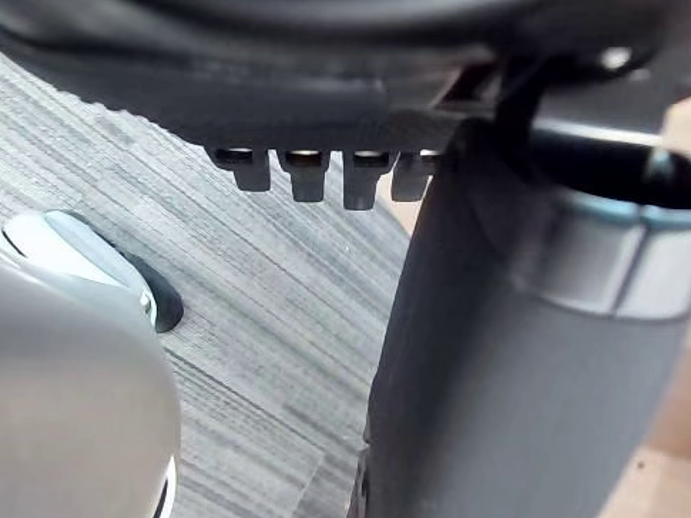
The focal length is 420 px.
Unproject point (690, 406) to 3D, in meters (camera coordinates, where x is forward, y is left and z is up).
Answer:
(0.520, -0.415, -0.178)

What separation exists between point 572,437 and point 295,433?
632 mm

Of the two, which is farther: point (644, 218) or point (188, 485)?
point (188, 485)

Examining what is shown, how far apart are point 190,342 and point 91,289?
14.93 inches

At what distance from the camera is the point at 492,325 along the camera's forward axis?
0.154 ft

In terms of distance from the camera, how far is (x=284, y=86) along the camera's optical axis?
5.0 centimetres

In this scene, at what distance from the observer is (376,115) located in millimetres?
58

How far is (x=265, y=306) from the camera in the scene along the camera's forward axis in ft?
2.029

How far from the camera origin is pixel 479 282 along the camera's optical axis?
0.155ft

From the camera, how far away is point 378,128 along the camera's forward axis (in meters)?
0.063

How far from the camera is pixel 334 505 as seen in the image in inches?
25.47

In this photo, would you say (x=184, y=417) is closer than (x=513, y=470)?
No

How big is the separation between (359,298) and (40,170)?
463mm

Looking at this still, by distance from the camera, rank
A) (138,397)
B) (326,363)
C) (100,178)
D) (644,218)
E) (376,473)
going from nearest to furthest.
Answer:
(644,218), (376,473), (138,397), (100,178), (326,363)

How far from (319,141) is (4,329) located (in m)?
0.103

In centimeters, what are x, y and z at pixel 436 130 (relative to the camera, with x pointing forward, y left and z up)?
(6.1, -1.3, 1.9)

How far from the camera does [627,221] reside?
1.55 inches

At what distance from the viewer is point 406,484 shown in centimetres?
5.8

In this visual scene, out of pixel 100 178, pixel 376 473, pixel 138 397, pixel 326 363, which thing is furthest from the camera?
pixel 326 363

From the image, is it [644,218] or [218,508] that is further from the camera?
[218,508]

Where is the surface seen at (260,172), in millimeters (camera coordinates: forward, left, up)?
(128, 26, 26)

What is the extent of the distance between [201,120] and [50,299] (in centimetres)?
11.3

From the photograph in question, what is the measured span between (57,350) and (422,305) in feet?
0.411
